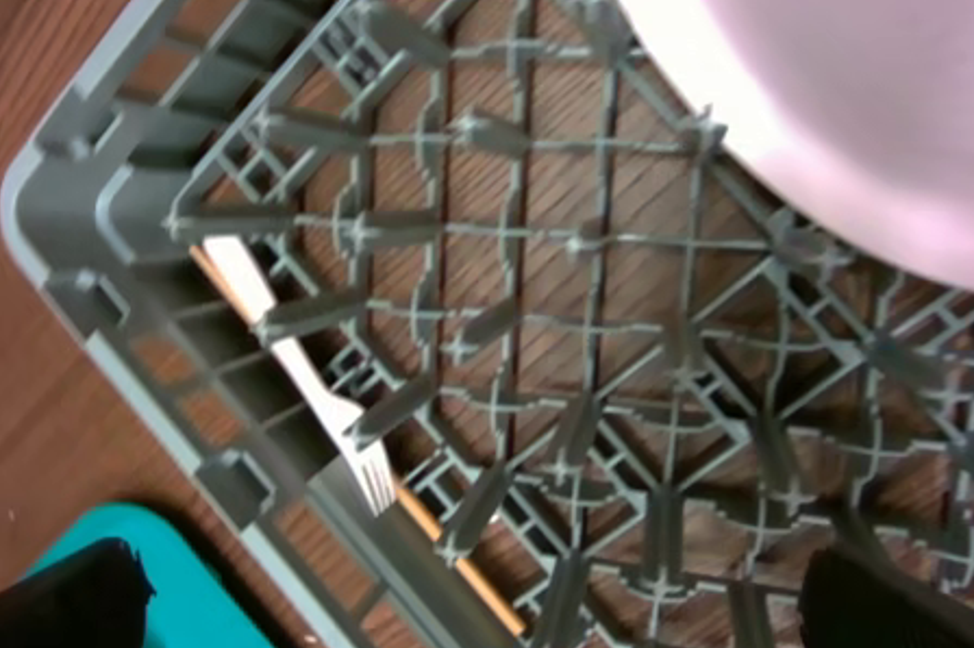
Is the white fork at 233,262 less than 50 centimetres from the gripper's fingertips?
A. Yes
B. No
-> A
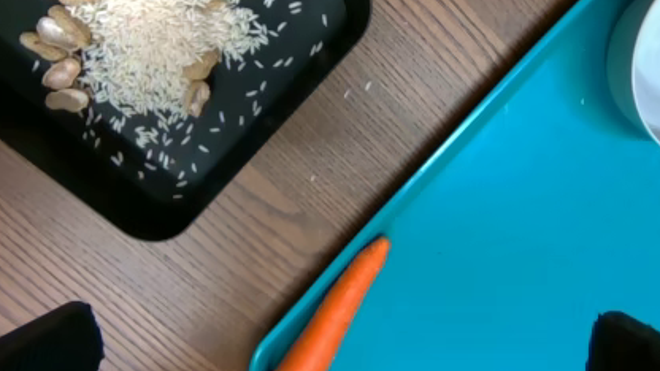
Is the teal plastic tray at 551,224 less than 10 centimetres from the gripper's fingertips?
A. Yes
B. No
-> B
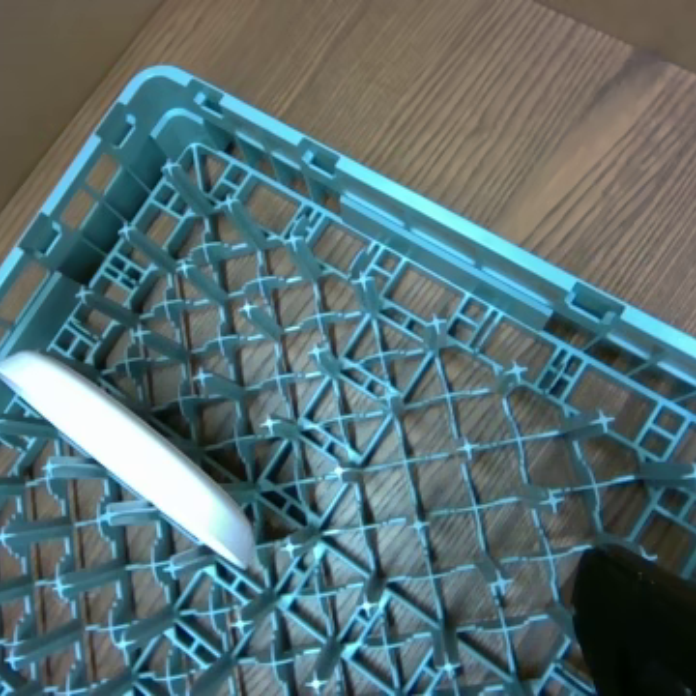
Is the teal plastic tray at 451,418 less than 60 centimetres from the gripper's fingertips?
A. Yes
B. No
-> A
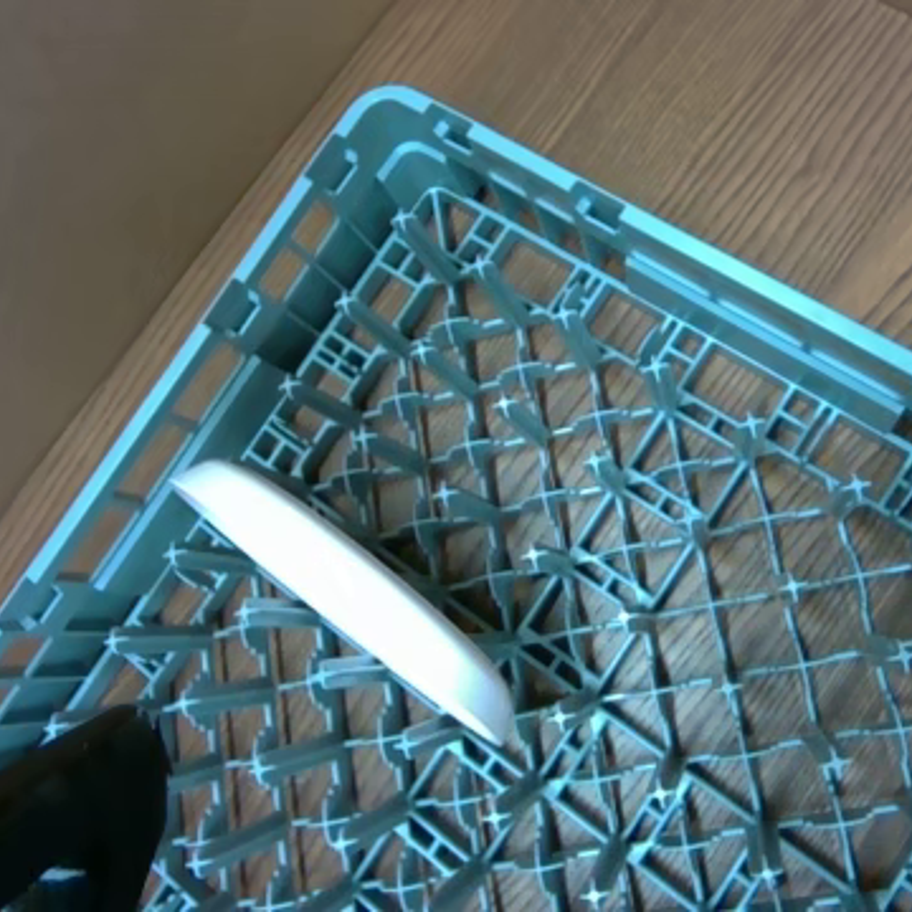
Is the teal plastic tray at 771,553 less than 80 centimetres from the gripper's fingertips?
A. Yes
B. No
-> A
